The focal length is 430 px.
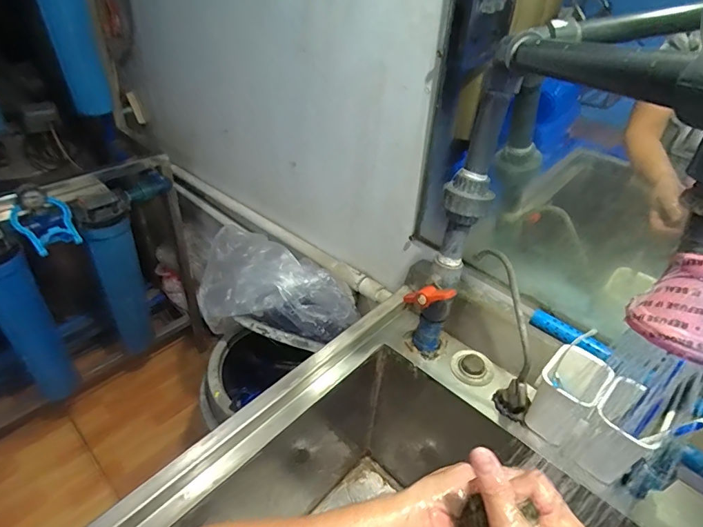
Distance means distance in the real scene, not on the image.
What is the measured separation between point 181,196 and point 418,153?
103.4cm

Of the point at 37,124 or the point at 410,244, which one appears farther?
the point at 37,124

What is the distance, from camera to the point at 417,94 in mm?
717

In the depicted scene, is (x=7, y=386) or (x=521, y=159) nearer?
(x=521, y=159)

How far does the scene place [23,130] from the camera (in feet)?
4.213

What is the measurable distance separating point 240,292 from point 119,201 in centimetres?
48.9

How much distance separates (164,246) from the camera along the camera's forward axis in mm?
1570

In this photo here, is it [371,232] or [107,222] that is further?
[107,222]

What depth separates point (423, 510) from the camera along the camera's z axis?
37.4cm

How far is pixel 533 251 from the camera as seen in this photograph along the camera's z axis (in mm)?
686

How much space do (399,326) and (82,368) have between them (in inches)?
57.14

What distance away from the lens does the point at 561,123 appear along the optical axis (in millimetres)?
2465

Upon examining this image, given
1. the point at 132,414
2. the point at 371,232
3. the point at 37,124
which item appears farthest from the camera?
the point at 132,414

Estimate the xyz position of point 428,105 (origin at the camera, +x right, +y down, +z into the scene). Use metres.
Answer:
(0.126, -0.259, 0.703)

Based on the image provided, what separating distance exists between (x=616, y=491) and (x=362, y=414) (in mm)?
438

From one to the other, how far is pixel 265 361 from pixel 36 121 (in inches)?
38.04

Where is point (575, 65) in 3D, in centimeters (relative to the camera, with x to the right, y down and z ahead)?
(23.3, -20.6, 44.4)

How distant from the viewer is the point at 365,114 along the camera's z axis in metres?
0.829

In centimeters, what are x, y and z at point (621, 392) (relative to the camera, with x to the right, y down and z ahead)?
(35.6, 16.9, 56.3)

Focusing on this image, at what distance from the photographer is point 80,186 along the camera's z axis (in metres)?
1.122

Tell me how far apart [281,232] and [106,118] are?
58.2 centimetres

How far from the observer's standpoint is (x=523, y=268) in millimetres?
717

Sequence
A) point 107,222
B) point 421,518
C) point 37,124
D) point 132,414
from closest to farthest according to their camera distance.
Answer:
point 421,518, point 107,222, point 37,124, point 132,414
